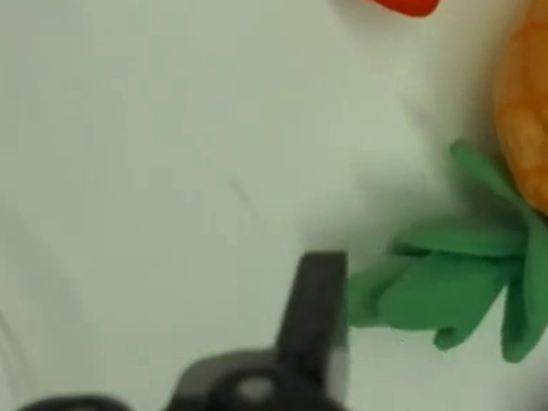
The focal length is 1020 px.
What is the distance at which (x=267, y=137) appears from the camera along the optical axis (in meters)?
0.316

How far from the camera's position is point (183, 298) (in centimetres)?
33.8

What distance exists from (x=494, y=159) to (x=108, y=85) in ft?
0.403

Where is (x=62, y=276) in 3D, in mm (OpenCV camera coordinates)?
(-64, 22, 330)

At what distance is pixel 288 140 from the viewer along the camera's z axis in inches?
12.49

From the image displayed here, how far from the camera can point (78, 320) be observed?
1.108 feet

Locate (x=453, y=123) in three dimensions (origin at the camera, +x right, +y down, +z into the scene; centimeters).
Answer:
(5.7, -2.6, 32.0)

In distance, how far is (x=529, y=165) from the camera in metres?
0.272

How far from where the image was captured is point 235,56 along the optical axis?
0.304m

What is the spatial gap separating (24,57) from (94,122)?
0.027m

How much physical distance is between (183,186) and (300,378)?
0.202 metres

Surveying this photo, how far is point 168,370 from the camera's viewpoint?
0.349 meters

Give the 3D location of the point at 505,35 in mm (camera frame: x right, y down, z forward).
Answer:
(72, -53, 308)

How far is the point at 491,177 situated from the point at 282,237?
2.96 inches

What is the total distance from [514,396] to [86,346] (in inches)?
5.99

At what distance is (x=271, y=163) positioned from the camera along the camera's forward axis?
320 millimetres

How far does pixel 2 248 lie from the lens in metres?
0.324
